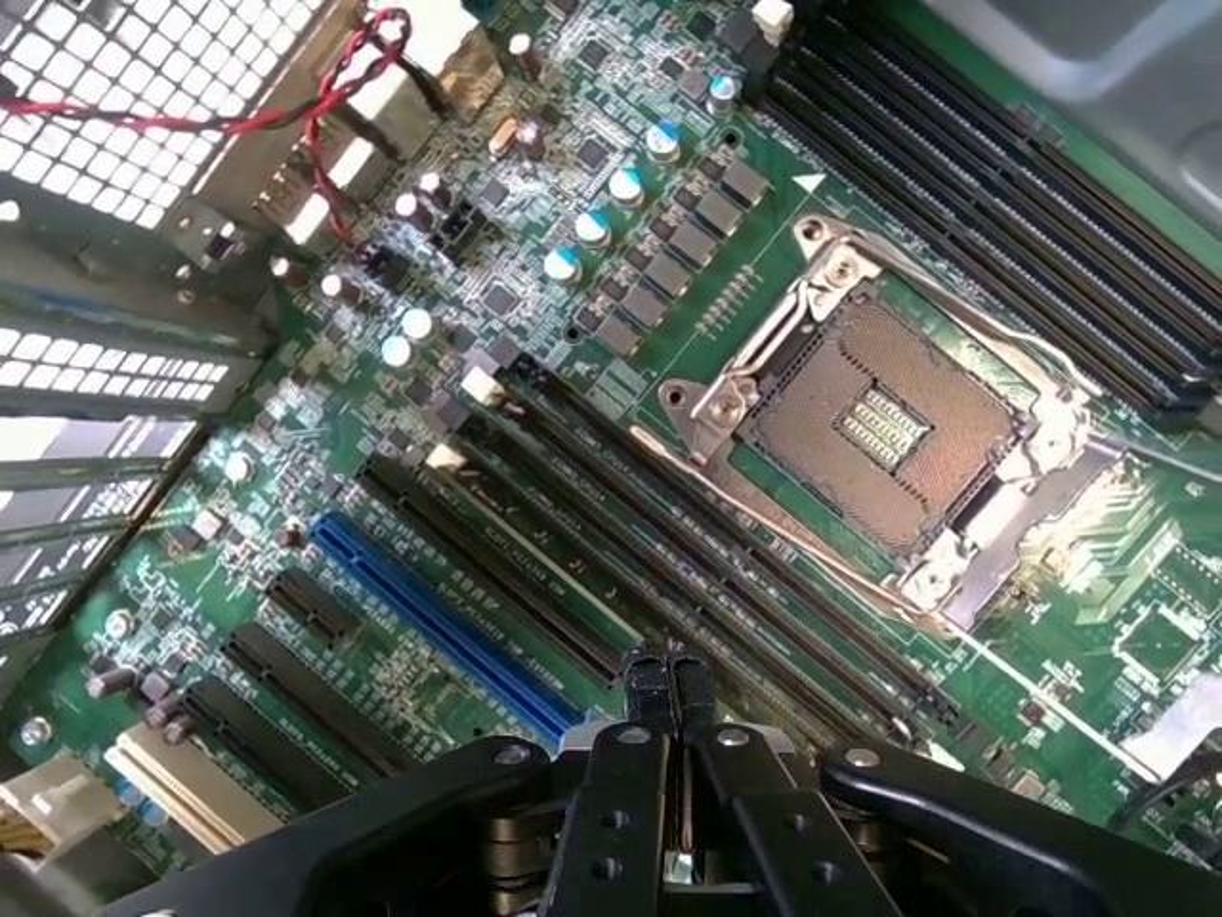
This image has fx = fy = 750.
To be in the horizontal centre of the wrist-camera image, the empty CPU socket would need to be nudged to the left.
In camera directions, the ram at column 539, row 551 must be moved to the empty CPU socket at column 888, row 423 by 3.6 inches to the right, 1.3 inches up and 0.3 inches back.
